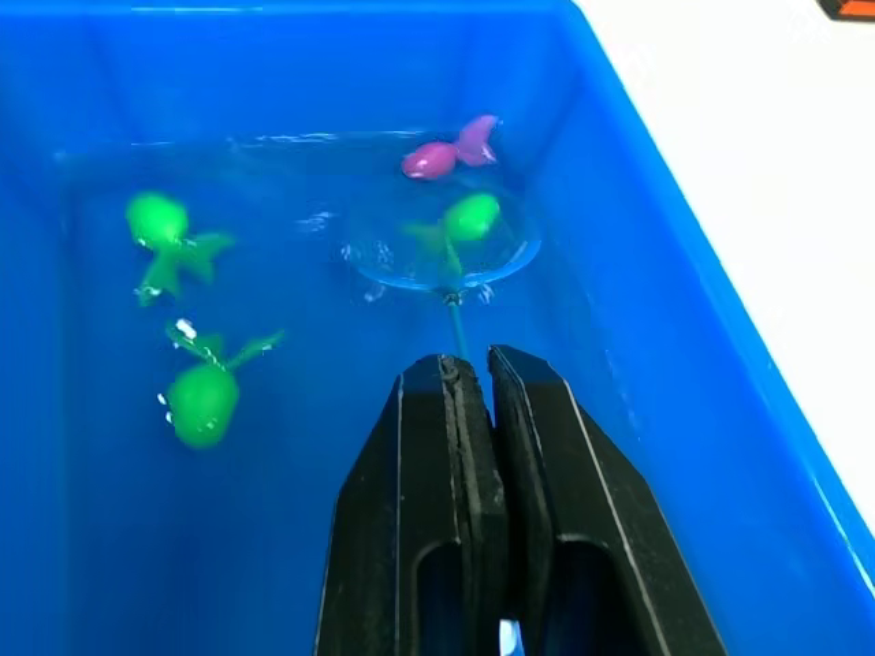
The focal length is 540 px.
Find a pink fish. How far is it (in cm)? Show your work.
Position in the image: (432, 160)
Edges: (410, 177), (489, 138)
Apparent span = √((489 - 410)² + (177 - 138)²) = 88 px
True span ≈ 3.7 cm
Depth = focal length · true span / apparent span = 540 · 3.7 / 88 = 22.7 cm
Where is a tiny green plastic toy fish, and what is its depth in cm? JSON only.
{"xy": [156, 217], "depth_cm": 17.2}
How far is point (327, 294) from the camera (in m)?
0.18
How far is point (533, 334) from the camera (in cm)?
19.1
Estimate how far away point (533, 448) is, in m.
0.06
